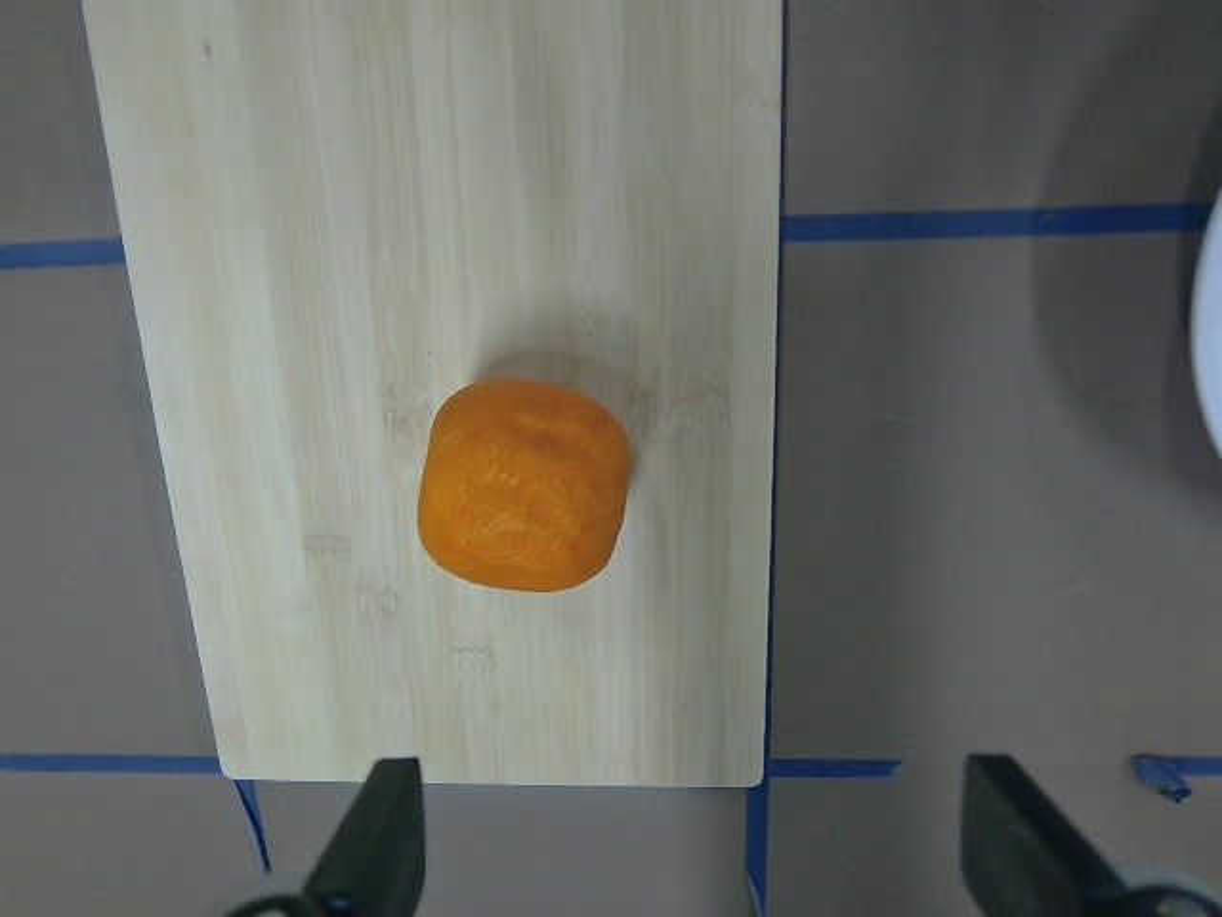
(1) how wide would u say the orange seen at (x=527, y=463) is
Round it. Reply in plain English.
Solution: The real width of the orange seen at (x=527, y=463) is roughly 7 centimeters.
